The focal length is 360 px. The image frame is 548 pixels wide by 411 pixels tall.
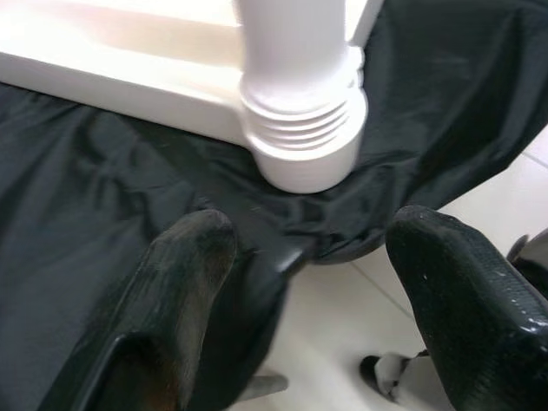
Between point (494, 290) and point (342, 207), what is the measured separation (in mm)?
125

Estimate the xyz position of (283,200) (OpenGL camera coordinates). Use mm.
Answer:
(5, 3, -190)

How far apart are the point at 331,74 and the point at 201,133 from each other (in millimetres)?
99

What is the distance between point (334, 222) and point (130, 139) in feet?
0.451

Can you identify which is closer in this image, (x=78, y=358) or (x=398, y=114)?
(x=78, y=358)

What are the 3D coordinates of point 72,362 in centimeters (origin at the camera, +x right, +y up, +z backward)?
(-3.2, -2.5, -5.6)

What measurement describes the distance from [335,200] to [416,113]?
0.075 metres

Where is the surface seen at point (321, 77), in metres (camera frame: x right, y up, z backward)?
(0.019, 0.050, -0.137)

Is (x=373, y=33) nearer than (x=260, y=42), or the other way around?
(x=260, y=42)

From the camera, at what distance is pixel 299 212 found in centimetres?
18.5

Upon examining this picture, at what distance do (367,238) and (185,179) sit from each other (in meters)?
0.104

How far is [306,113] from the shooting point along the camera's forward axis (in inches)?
5.61

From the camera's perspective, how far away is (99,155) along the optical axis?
218mm

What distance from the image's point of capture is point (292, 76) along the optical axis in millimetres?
133

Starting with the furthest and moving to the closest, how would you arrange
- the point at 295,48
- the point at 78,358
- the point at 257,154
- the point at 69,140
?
the point at 69,140 > the point at 257,154 > the point at 295,48 > the point at 78,358

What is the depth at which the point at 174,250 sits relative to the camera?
0.238 ft

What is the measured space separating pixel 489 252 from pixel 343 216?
116 mm

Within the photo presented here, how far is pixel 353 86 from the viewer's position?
15.0cm

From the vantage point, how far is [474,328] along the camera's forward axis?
0.062 m

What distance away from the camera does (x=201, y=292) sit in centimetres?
7.3

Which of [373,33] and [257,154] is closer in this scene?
[257,154]

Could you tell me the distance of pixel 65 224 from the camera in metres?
0.191

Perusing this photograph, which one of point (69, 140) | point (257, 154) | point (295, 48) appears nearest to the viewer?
point (295, 48)
